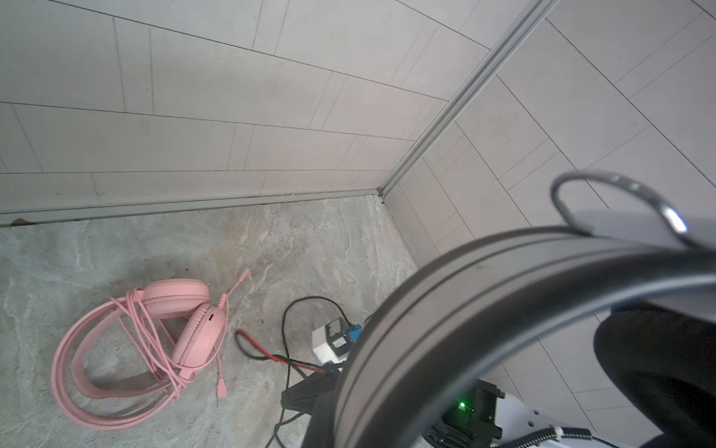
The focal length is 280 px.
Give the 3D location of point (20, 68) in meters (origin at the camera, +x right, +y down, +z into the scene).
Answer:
(-0.413, -0.179, 0.321)

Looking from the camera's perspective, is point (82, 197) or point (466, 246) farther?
point (82, 197)

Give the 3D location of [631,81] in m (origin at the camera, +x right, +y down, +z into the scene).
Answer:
(0.501, -0.241, 0.580)

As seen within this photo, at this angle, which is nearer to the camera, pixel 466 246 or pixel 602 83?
pixel 466 246

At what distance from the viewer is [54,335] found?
14.66 inches

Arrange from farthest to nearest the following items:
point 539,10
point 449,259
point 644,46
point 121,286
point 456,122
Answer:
point 456,122 → point 539,10 → point 644,46 → point 121,286 → point 449,259

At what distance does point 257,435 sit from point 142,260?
1.204 ft

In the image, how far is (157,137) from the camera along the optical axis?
1.558 feet

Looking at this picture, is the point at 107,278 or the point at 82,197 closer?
the point at 107,278

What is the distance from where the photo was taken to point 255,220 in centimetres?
66.7

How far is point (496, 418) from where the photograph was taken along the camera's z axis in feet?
1.113

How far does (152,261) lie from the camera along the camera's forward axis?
497 mm

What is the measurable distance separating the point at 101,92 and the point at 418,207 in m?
0.808

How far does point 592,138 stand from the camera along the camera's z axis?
0.622 meters

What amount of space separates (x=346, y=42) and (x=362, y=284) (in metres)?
0.502

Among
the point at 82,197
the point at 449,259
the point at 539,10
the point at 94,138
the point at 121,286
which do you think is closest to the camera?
the point at 449,259

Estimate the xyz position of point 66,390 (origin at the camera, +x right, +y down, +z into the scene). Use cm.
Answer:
(-41.6, 22.0, 34.4)

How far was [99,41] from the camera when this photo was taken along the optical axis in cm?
34.2

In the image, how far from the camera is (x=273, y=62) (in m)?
0.479

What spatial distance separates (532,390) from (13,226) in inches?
45.49

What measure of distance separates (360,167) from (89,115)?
0.619 meters

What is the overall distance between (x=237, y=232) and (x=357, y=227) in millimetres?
350

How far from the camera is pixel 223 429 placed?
418mm
